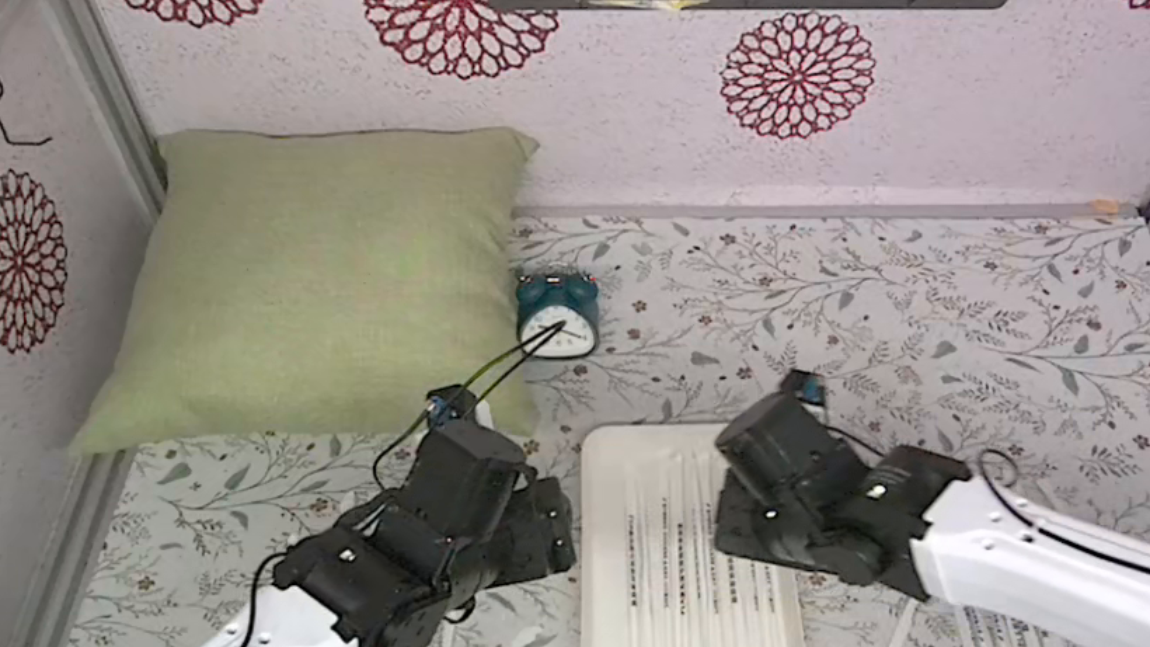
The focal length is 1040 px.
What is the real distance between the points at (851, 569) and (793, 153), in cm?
70.4
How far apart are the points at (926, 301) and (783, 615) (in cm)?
41.6
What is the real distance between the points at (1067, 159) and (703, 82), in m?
0.452
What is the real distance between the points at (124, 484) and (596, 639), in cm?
49.4
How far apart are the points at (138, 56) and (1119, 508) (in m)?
1.094
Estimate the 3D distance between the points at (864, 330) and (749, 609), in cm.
35.5
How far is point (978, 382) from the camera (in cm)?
108.6
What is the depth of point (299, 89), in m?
1.153
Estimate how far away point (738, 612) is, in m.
0.918
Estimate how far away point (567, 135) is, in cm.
120.6
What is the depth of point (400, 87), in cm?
115.5
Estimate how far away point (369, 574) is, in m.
0.584
